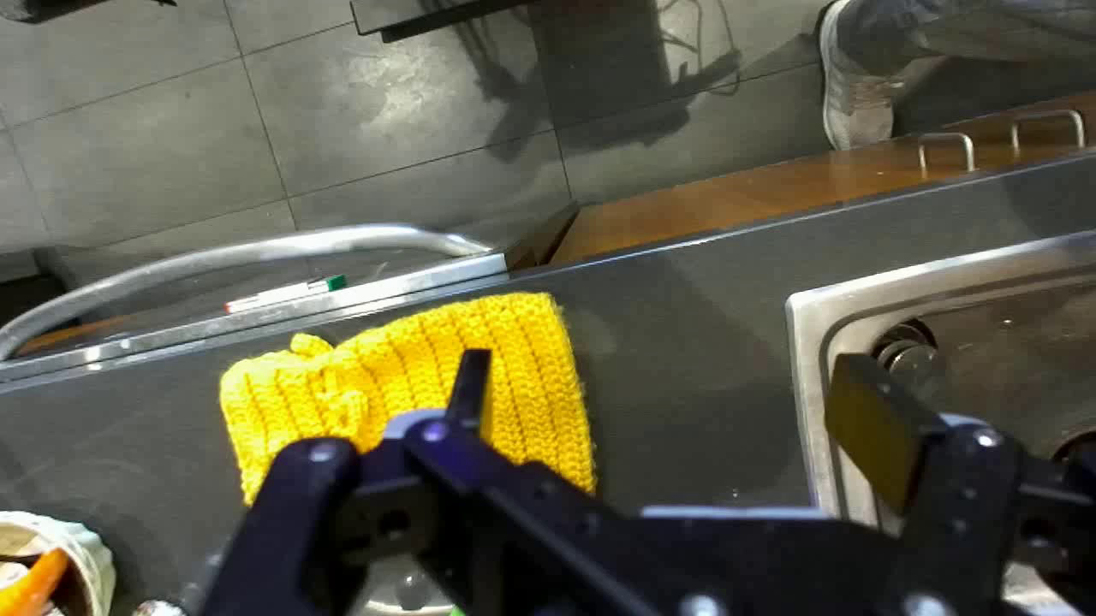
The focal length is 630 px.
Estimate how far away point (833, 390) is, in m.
0.162
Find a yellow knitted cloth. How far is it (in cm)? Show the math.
Position in the image: (313, 390)
Opposite edges: (221, 405), (579, 391)
Size in the image = √((579 - 221)² + (405 - 391)²) = 358 px
Physical size ≈ 27.4 cm
Depth = focal length × physical size / size in the image = 630 × 27.4 / 358 = 48.2 cm
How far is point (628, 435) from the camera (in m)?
0.476
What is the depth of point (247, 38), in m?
1.306
